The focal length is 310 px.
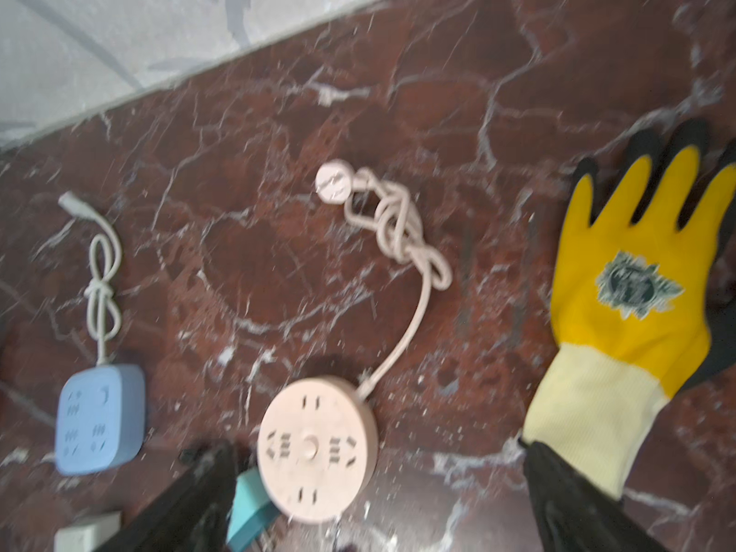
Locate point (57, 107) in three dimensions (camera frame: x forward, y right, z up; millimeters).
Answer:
(544, -527, 266)

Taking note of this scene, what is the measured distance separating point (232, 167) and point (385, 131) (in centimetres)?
19.6

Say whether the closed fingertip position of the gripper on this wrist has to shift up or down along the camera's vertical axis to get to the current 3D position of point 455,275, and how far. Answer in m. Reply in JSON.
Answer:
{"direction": "up", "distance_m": 0.052}

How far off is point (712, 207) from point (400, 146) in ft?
0.789

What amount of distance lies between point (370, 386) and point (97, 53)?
1.904 ft

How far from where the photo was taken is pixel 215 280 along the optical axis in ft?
1.191

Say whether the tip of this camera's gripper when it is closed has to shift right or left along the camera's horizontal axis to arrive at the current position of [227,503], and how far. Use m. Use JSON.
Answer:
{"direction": "left", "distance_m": 0.044}

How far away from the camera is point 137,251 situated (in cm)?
41.6

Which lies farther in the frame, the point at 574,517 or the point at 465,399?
the point at 465,399

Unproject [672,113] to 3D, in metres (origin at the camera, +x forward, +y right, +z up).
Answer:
(0.241, 0.244, 0.121)

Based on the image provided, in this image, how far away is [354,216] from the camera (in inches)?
11.44

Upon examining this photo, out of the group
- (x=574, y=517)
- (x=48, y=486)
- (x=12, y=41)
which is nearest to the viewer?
(x=574, y=517)

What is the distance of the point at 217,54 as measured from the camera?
1.478ft

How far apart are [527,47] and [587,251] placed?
0.655ft

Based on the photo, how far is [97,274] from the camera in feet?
1.401

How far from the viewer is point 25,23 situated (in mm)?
419

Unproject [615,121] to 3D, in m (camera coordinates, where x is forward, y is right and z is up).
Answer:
(0.254, 0.208, 0.121)

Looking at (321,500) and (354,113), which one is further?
(354,113)

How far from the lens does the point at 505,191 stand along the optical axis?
27.3 centimetres

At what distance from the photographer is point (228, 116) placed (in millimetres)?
410

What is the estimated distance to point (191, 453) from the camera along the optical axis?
0.301 metres

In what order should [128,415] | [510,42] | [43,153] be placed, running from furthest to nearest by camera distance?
[43,153] → [128,415] → [510,42]

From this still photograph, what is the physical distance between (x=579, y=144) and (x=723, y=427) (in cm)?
21.4

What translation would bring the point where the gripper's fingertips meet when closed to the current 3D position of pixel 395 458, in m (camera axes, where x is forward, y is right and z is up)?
(0.165, 0.019, -0.093)

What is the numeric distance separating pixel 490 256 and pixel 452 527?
204 millimetres

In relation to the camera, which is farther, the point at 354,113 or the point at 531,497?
the point at 354,113

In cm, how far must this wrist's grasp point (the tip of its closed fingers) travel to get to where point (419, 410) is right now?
18.0
